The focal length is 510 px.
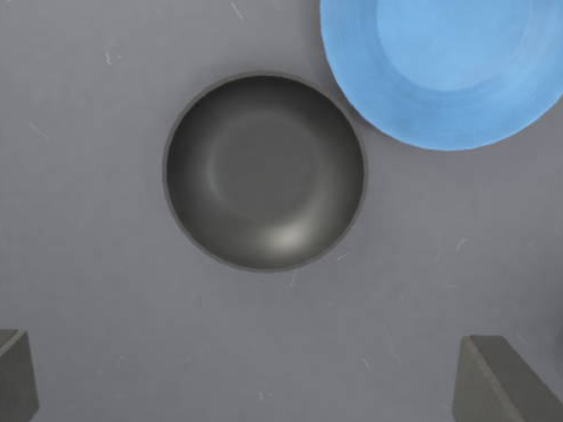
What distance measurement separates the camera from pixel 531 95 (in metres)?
0.344

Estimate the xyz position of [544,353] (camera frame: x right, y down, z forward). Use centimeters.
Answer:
(21.8, 11.9, 41.7)

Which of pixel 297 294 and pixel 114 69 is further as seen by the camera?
pixel 297 294

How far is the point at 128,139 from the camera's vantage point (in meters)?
0.367

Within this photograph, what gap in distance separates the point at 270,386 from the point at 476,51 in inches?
11.86

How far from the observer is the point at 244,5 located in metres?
0.343

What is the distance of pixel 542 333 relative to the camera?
412 millimetres

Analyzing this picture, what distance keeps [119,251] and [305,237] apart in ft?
0.465

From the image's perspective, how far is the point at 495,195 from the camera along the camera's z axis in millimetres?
379

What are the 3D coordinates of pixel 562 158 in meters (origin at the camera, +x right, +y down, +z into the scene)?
(0.206, -0.038, 0.372)

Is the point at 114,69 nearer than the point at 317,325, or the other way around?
the point at 114,69

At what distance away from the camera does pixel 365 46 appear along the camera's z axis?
34.1cm

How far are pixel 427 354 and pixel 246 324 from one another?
0.152m

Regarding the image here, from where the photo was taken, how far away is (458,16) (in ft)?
1.119

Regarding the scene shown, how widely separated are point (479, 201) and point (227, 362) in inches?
9.30

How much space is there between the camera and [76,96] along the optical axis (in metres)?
0.358
